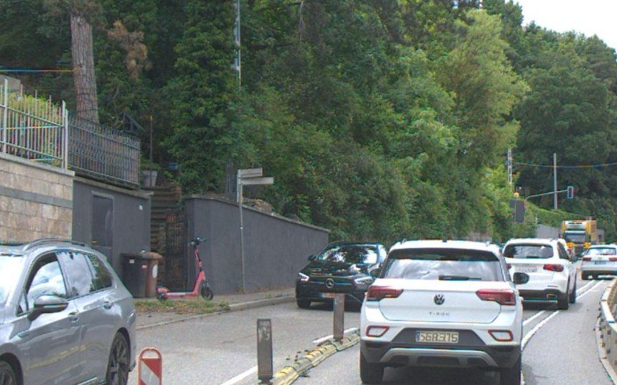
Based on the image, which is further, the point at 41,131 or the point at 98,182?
the point at 98,182

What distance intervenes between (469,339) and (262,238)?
19112 millimetres

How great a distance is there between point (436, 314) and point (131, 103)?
2080 centimetres

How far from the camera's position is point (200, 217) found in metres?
26.7

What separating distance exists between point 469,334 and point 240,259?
1711 centimetres

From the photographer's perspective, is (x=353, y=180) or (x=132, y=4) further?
(x=353, y=180)

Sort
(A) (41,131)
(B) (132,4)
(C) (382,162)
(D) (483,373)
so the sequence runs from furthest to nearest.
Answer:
(C) (382,162), (B) (132,4), (A) (41,131), (D) (483,373)

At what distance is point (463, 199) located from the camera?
211 ft

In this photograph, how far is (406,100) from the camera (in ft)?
180

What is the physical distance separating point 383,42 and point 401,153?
14256 mm

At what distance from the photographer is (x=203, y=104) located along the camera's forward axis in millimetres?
28769

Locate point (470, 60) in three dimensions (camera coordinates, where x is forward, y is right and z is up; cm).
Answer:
(6393, 901, 698)

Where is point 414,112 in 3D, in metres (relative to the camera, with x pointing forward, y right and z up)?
(54.11, 4.97, 3.58)

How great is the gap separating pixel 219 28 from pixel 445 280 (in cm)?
1834

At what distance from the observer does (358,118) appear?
47.8 meters

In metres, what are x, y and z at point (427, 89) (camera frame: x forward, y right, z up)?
(55.45, 5.74, 4.73)

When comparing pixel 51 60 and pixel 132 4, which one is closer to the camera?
pixel 132 4

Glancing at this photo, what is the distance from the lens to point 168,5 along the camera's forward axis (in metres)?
38.9

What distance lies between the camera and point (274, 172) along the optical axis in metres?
34.4

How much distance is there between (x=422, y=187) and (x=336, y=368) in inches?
1363

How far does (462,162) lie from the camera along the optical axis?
6439cm

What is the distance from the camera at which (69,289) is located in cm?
1039

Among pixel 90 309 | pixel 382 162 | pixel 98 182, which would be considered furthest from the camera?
pixel 382 162
